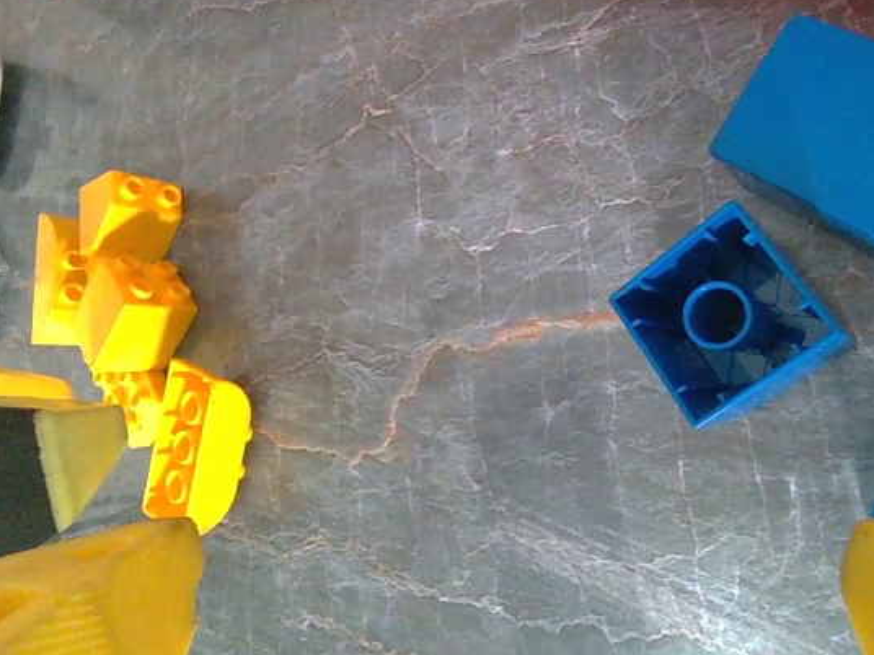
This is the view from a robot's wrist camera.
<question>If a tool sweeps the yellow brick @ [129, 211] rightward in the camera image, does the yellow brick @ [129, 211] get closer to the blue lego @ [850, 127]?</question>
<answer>Yes</answer>
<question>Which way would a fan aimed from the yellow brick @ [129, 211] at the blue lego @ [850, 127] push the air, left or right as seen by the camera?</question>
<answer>Right</answer>
